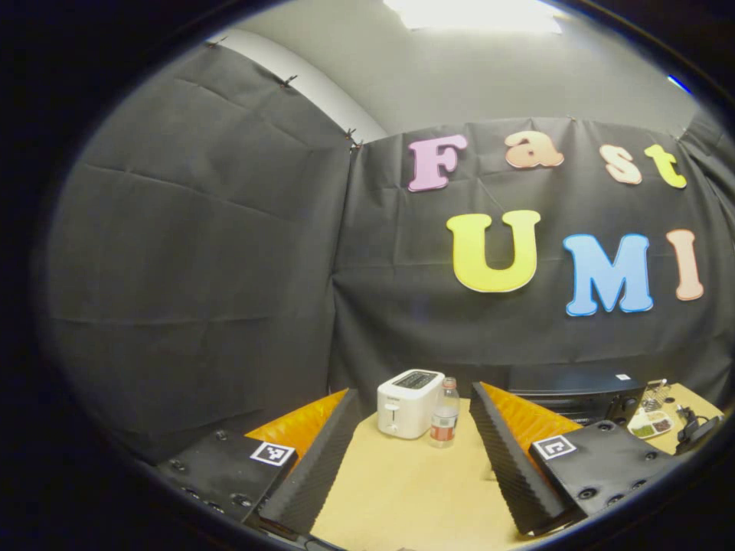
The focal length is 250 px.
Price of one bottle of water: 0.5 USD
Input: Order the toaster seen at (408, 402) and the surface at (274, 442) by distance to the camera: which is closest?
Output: surface at (274, 442)
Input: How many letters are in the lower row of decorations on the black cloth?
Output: Three letters.
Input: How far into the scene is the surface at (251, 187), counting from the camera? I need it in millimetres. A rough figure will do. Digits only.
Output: 789
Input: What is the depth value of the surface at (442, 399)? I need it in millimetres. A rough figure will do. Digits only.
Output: 482
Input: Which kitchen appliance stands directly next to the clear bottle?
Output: A white toaster stands directly next to the clear bottle.
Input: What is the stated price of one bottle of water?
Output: The stated price of one bottle of water is 0.5 USD.
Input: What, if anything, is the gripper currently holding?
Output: The gripper is not holding anything.
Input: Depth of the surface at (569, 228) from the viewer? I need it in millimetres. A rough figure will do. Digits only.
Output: 649
